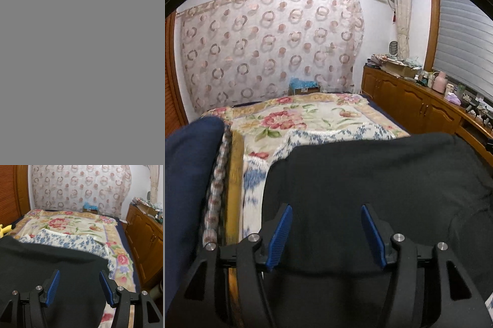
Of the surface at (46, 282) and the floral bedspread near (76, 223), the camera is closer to the surface at (46, 282).
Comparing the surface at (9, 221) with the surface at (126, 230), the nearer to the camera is the surface at (9, 221).
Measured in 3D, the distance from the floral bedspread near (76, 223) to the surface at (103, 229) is 33.6 centimetres.
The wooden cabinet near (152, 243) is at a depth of 85.8 centimetres.
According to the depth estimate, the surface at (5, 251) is 24.5 centimetres from the camera.
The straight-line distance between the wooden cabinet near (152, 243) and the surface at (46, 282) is 124.5 centimetres.
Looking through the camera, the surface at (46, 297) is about 6.3 centimetres away.
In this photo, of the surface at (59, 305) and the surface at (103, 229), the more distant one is the surface at (103, 229).
